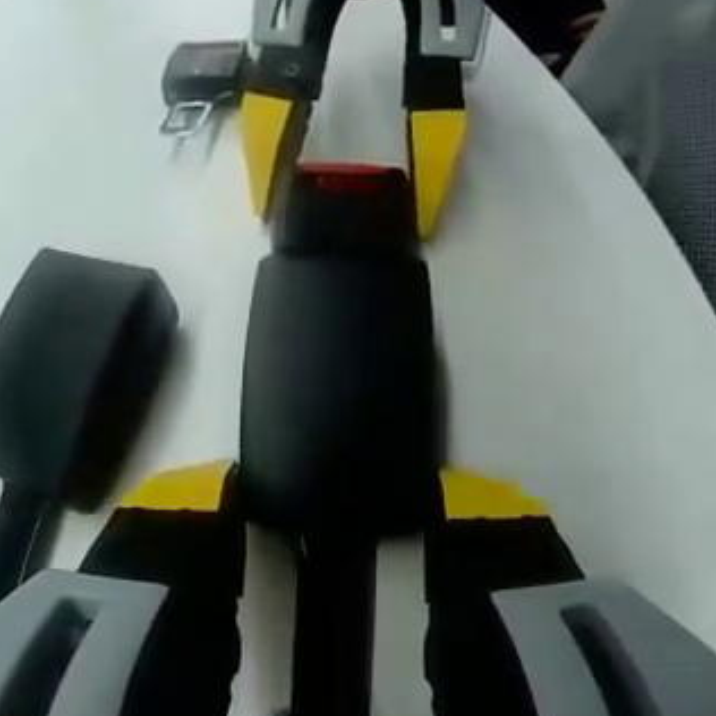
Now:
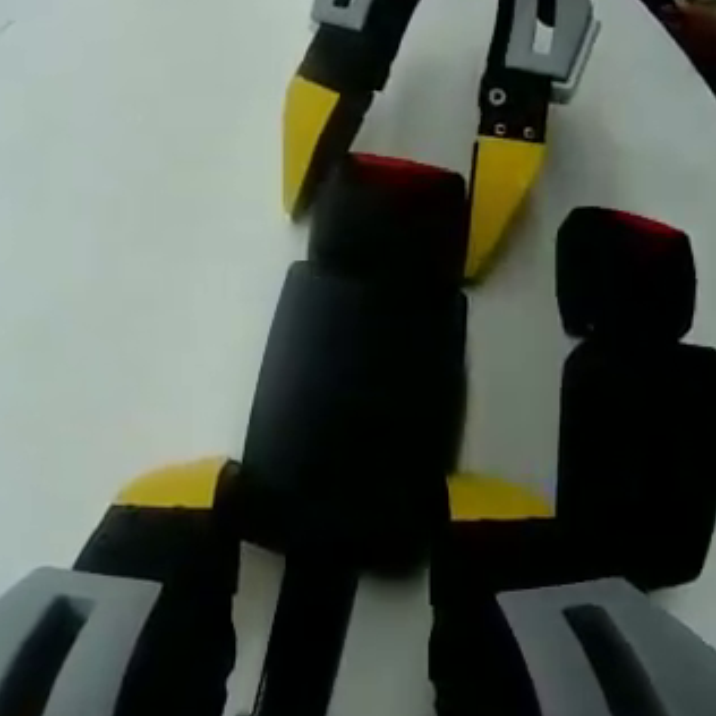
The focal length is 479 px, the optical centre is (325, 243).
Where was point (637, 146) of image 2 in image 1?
hidden
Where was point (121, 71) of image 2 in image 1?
out of view
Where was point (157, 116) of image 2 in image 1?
out of view
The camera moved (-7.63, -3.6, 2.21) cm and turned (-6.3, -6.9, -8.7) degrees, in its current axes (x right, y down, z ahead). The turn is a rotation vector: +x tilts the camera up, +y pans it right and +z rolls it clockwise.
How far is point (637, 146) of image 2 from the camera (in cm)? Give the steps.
Same point in image 1: hidden, so can't triangulate
Depth ≈ 21.7 cm
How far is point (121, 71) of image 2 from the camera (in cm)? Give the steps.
Same point in image 1: out of view, so can't triangulate
Depth ≈ 24.8 cm
